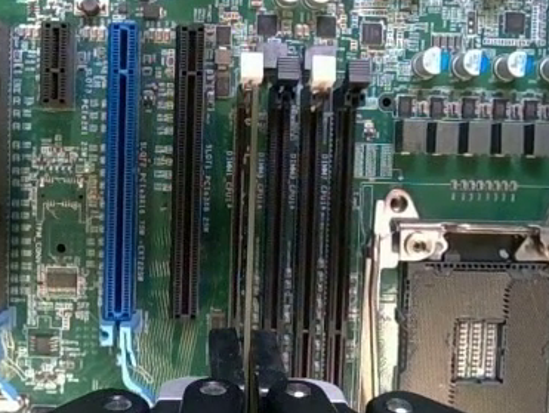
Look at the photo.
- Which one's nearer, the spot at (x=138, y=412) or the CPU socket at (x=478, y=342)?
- The spot at (x=138, y=412).
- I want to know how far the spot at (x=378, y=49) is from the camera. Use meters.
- Roughly 0.187 m.
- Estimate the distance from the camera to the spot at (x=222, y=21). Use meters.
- Roughly 0.179 m.
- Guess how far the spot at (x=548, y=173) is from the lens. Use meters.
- Roughly 0.199 m.
